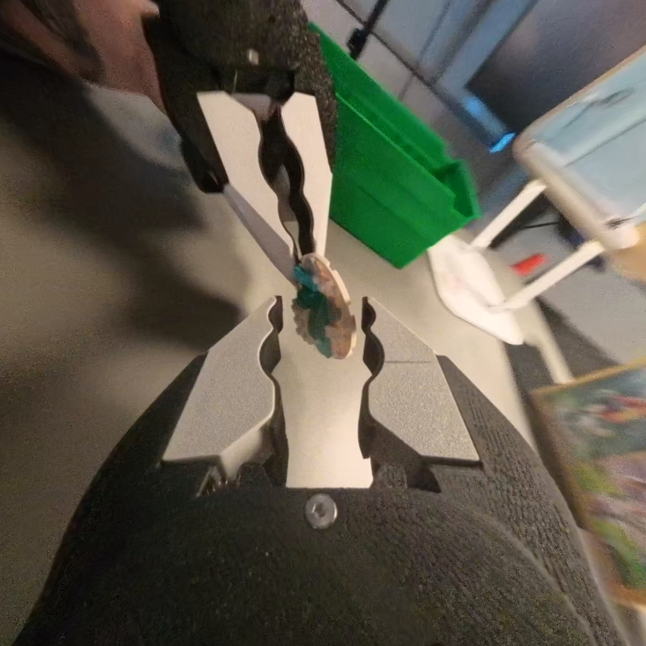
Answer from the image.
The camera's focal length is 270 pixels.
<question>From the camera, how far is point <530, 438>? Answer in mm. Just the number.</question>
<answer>297</answer>
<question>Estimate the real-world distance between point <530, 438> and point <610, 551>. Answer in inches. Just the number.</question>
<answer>3.9</answer>
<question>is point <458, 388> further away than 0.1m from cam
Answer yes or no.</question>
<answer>No</answer>
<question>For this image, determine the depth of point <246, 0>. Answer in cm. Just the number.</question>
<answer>13.0</answer>
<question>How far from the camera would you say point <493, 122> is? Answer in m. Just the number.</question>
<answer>2.196</answer>
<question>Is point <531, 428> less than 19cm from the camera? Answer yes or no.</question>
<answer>No</answer>
